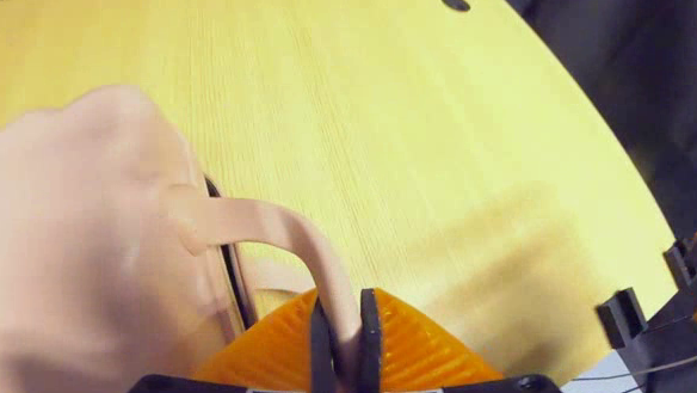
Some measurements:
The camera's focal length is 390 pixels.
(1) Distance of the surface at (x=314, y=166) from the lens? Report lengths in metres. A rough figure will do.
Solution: Depth: 0.27 m.
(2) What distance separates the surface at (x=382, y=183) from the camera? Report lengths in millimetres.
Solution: 282 mm from the camera.
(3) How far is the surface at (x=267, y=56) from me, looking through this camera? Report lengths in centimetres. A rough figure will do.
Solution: About 30 cm.
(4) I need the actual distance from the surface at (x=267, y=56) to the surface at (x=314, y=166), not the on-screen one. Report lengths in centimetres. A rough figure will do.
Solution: Roughly 12 cm in a straight line.
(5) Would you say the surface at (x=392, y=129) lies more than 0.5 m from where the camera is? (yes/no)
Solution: No
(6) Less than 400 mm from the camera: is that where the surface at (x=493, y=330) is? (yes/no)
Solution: Yes
